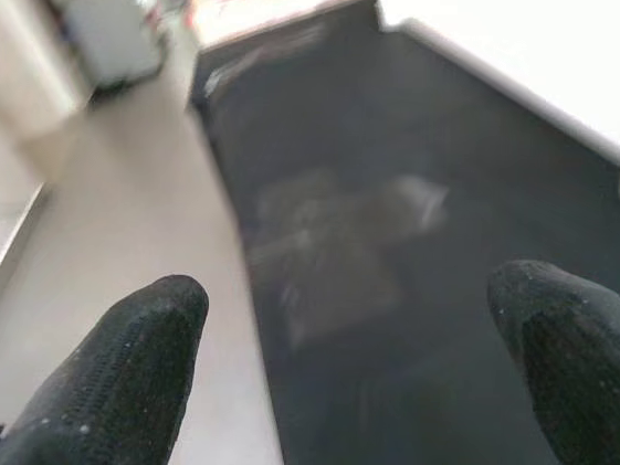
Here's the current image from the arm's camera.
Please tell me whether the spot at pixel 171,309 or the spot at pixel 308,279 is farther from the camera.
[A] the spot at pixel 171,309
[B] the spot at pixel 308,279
B
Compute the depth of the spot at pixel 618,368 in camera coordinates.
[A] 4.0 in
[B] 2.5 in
B
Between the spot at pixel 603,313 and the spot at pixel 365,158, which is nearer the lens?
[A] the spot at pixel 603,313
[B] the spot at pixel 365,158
A
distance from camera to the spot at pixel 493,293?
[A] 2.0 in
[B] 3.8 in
B
